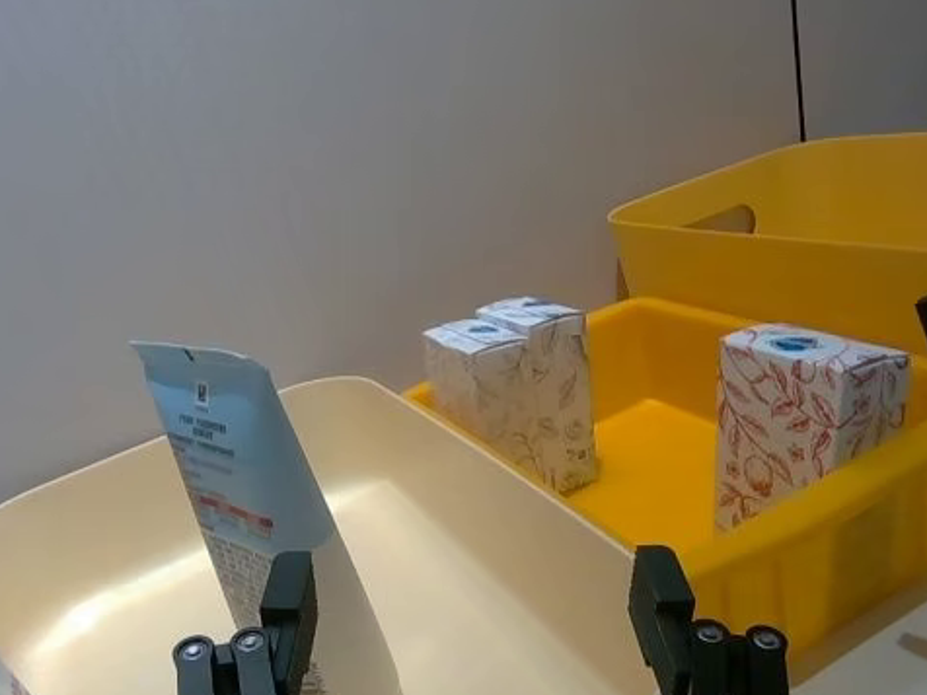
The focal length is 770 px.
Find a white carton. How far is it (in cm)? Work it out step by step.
Position in the image: (811, 400)
Opposite edges: (718, 426), (896, 430)
Span in the image = sqrt((896 - 718)**2 + (430 - 426)**2) = 178 px
True span ~ 6.6 cm
Distance from the camera = focal length * true span / span in the image = 770 * 6.6 / 178 = 28.6 cm
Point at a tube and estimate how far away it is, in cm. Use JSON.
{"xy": [248, 477], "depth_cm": 22.8}
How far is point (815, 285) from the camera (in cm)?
36.7
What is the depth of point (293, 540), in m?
0.231
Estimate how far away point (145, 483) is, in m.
0.453
